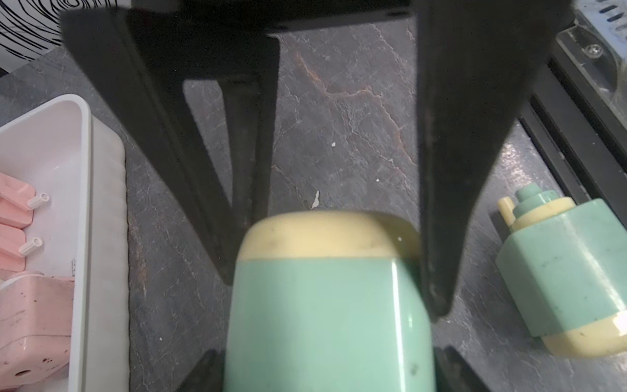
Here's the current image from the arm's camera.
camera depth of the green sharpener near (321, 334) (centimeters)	8
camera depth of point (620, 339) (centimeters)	16
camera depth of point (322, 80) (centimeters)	36
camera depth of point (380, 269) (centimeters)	9
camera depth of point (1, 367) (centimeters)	28
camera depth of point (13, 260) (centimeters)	40
